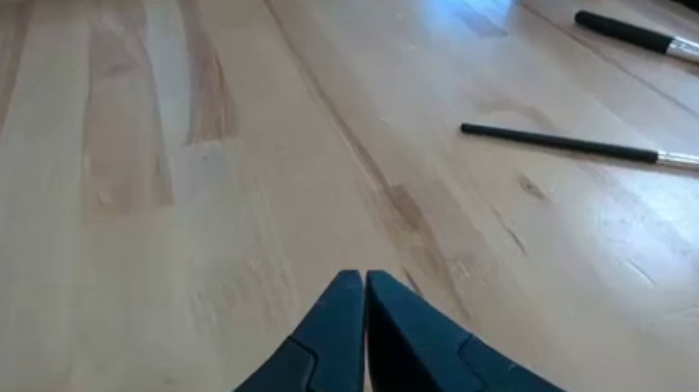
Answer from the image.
[request] Could you work out the distance between the spot at (85, 106) and the spot at (590, 201)? (in centimeters)
[reply] About 28.2 centimeters
[request] Could you work out the distance between the spot at (436, 16) and the spot at (21, 238)? (in centimeters)
[reply] About 33.7 centimeters
[request] Could you work out the distance between the spot at (100, 155) and the spot at (23, 114)? (in centimeters)
[reply] About 6.9 centimeters
[request] I'd like the distance from the camera to the spot at (85, 106). (in centimeters)
[reply] About 30.3 centimeters
[request] Now determine: the spot at (436, 16) or the spot at (4, 214), which is farther from the camera?
[reply] The spot at (436, 16)
[request] depth from camera for the spot at (100, 155)
(in centimeters)
[reply] About 26.8 centimeters
[request] When you look at this picture and think about how far things are from the camera, which would you say is nearer, the spot at (23, 114) or the spot at (21, 238)?
[reply] The spot at (21, 238)
